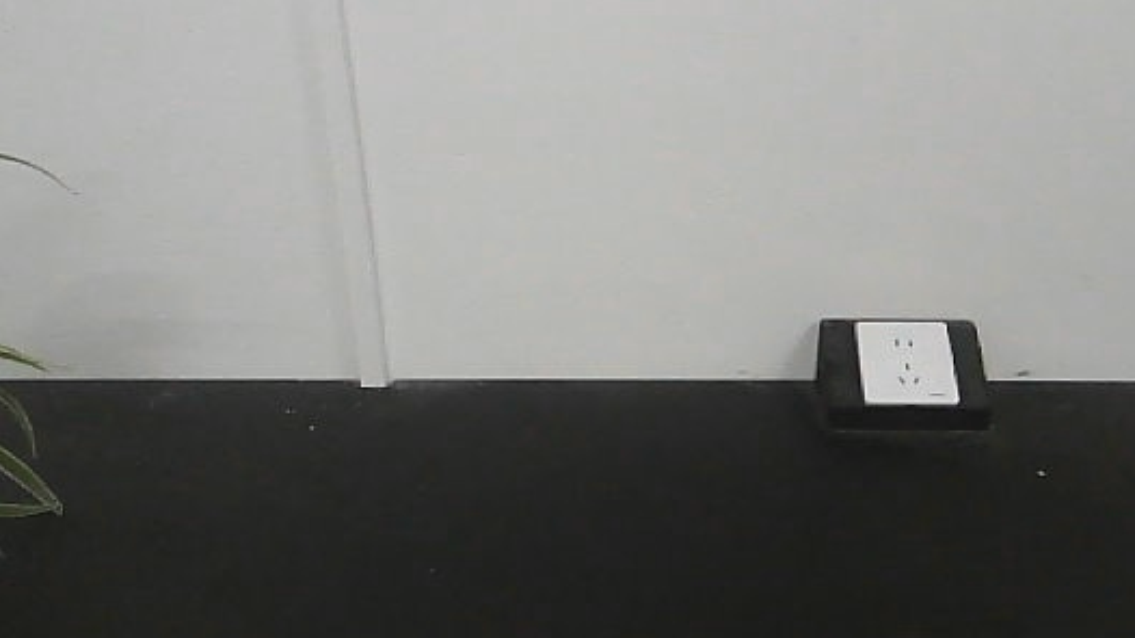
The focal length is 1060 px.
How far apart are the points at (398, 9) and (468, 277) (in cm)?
25.1
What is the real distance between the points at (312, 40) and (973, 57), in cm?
57.1
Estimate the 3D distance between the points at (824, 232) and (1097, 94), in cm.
26.6
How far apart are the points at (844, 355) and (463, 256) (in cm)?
36.8
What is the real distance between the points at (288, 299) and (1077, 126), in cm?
75.0
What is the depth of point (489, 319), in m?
1.03
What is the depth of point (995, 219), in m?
0.98
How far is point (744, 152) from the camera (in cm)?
95.6
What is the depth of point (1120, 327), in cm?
103.4
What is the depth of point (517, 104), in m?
0.94
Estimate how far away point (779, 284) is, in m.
1.01
